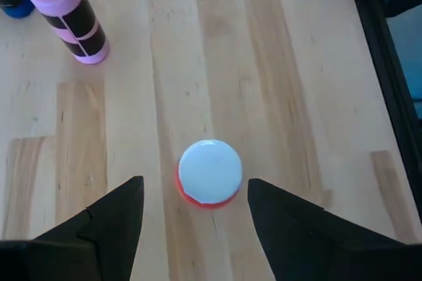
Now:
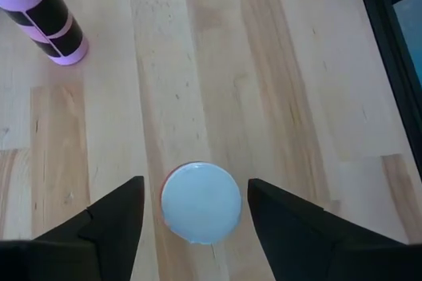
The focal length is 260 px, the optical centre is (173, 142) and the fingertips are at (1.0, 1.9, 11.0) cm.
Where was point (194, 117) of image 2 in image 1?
[202, 113]
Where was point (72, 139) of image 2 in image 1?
[93, 129]
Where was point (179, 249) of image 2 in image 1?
[186, 225]
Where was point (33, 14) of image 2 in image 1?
[68, 19]
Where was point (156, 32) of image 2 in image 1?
[170, 37]
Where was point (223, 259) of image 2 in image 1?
[224, 233]
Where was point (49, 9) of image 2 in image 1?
[81, 14]
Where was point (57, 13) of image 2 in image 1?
[86, 18]
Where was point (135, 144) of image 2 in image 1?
[149, 135]
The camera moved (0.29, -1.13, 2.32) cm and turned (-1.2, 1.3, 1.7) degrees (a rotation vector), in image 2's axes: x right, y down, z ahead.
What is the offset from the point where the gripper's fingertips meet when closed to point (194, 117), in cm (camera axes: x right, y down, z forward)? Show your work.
Match in image 1: (202, 113)
Lens distortion: small, but the parallax is too slight for a reliable depth
Estimated depth ≈ 19.5 cm
Right of the camera = (x - centre x) · depth / focal length = (194 - 173) · 19.5 / 260 = 1.6 cm
Down from the camera = (y - centre y) · depth / focal length = (117 - 142) · 19.5 / 260 = -1.9 cm
From the fingertips = (right, down, depth) - fingertips = (1.6, -1.9, 19.5) - (1.0, 1.9, 11.0) = (0.6, -3.8, 8.5) cm
Would closing now pinch that exact spot? no
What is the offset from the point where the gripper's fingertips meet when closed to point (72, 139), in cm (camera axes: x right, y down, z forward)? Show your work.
Match in image 1: (93, 129)
Lens distortion: small
Without the rotation = (93, 129) rotated by (1.2, -1.3, -1.7) degrees = (86, 126)
Shift in x = 86 - 72 = 14 px
Pixels from centre = 86 - 173 = -87 px
Depth = (focal length · move right - pixels from centre · move ahead) / shift = (260 · 0.29 - (-87) · 2.32) / 14 = (75.4 - (-201.84)) / 14 = 277.24 / 14 = 19.8 cm
Right of the camera = (x - centre x) · depth / focal length = (72 - 173) · 19.8 / 260 = -7.7 cm
Down from the camera = (y - centre y) · depth / focal length = (139 - 142) · 19.8 / 260 = -0.2 cm
From the fingertips = (right, down, depth) - fingertips = (-7.7, -0.2, 19.8) - (1.0, 1.9, 11.0) = (-8.7, -2.1, 8.8) cm
Would closing now pinch that exact spot? no
